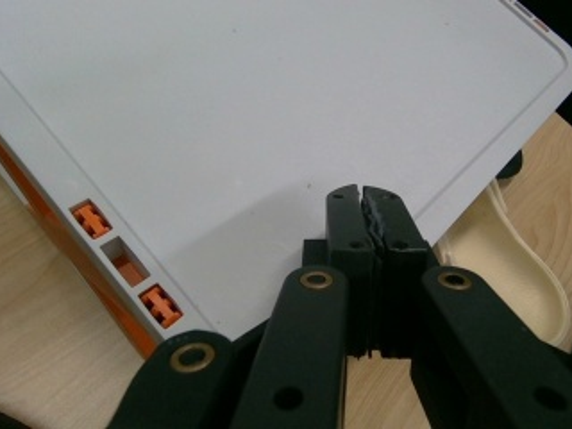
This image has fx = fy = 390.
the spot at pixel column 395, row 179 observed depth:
5.0 in
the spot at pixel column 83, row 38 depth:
4.8 in
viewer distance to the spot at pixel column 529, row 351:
2.0 in
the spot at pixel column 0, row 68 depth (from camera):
4.4 in
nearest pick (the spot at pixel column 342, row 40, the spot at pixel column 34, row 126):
the spot at pixel column 34, row 126
